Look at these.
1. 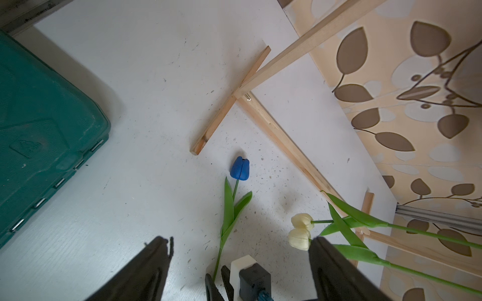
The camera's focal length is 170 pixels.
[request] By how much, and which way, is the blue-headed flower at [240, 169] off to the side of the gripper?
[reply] Left by 0.1 cm.
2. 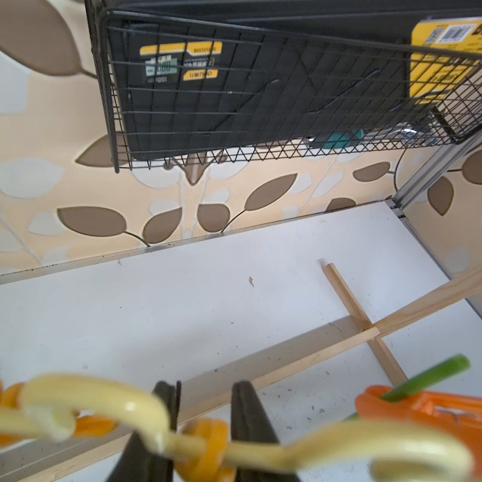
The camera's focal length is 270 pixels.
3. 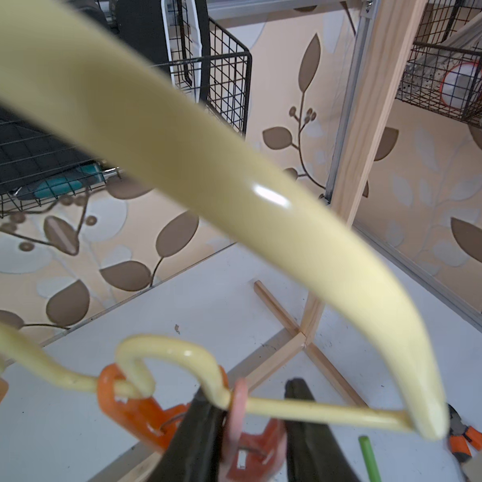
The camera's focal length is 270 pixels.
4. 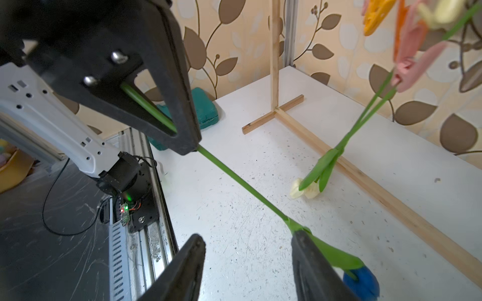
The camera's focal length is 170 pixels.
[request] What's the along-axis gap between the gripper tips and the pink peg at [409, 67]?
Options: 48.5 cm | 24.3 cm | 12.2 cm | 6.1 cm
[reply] 12.2 cm
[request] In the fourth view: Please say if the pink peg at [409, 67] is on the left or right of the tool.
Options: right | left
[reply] right
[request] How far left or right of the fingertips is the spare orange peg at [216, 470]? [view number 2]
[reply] Right by 0.3 cm.
